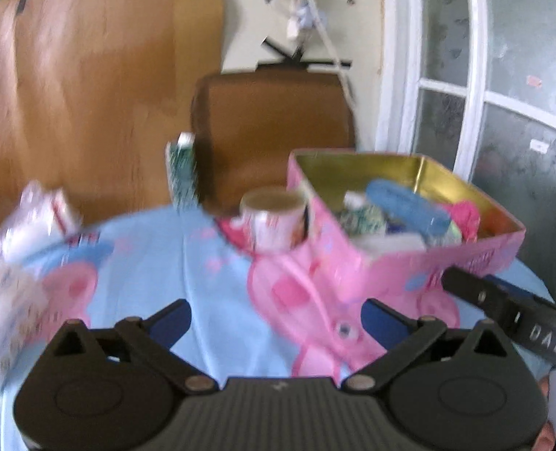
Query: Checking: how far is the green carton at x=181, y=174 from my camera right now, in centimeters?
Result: I'd say 44.1 centimeters.
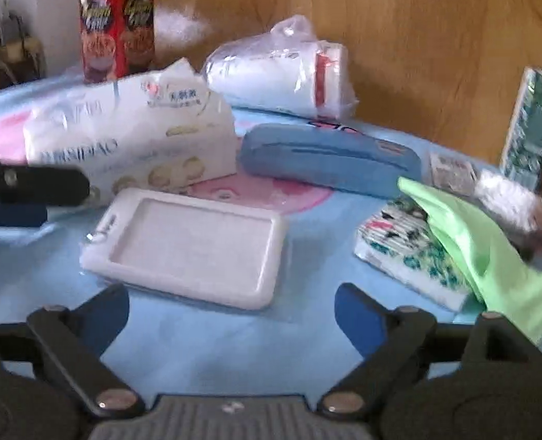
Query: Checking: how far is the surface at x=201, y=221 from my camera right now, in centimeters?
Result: I'd say 21.5 centimeters.
